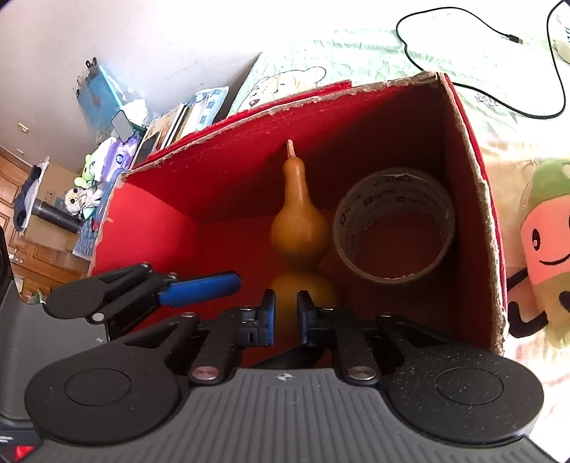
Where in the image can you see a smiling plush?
(545, 249)

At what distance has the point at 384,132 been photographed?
0.15 metres

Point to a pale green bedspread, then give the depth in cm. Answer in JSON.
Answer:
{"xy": [392, 53], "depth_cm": 30.3}

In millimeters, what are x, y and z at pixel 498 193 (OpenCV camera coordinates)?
(185, -31, 176)

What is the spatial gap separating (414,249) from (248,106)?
1.133ft

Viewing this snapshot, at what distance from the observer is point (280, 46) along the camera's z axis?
1.505ft

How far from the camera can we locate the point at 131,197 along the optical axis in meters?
0.25

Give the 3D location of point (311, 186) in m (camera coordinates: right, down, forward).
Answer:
(0.021, -0.037, 0.220)

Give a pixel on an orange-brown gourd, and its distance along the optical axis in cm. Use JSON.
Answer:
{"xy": [299, 228], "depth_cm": 16.1}

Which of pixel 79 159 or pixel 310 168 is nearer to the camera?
pixel 310 168

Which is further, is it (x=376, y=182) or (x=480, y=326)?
(x=376, y=182)

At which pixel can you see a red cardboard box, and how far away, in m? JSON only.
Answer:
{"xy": [228, 185], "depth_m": 0.236}

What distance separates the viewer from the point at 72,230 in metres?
0.72

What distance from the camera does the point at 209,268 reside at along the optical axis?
0.984ft

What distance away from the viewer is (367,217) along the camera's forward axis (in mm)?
213

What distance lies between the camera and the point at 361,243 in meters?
0.22

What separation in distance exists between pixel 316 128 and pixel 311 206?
0.164 feet

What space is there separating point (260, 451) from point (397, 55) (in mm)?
424

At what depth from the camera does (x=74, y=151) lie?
3.149ft

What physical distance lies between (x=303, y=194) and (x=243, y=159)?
0.06m

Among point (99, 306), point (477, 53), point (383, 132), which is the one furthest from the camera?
point (477, 53)
